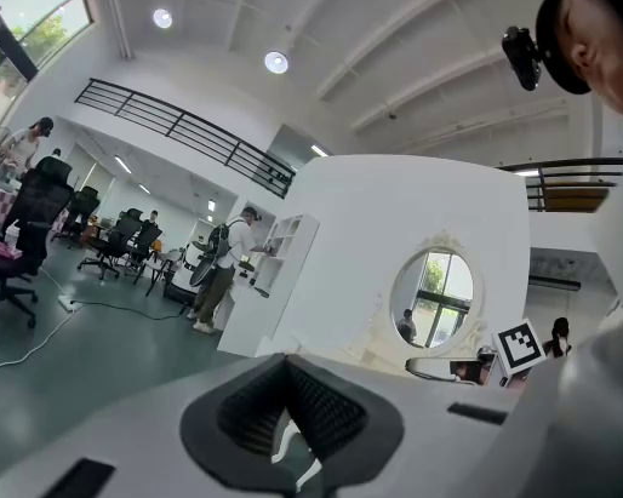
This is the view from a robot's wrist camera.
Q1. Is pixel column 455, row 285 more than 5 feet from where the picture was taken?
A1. No

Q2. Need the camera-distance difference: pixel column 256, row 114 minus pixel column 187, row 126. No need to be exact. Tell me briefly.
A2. Roughly 3 feet farther from the camera.

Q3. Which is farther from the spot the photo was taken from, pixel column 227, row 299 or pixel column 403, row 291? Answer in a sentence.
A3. I think pixel column 227, row 299.

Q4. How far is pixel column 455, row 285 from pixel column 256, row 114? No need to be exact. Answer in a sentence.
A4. They're about 18 feet apart.

